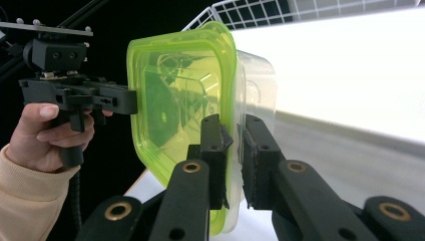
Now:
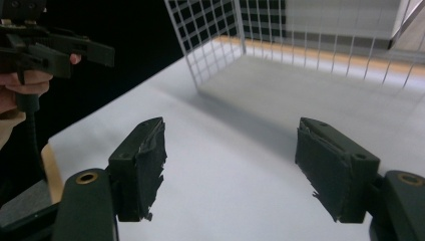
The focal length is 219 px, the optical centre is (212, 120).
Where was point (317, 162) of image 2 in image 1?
on the gripper
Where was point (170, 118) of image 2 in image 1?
hidden
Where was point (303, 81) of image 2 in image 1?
[325, 137]
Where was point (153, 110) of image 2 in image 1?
hidden
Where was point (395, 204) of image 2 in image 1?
on the gripper
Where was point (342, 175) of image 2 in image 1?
on the gripper
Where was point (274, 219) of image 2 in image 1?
out of view
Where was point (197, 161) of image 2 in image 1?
out of view
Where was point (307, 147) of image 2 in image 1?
on the gripper
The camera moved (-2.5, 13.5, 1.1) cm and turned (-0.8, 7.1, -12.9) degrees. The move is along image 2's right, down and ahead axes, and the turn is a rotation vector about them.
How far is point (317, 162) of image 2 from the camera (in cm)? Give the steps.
Match in image 1: it moves with the camera, so can't triangulate
Depth ~ 8.2 cm
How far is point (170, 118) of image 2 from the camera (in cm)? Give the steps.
Match in image 1: hidden, so can't triangulate
Depth ~ 41.6 cm
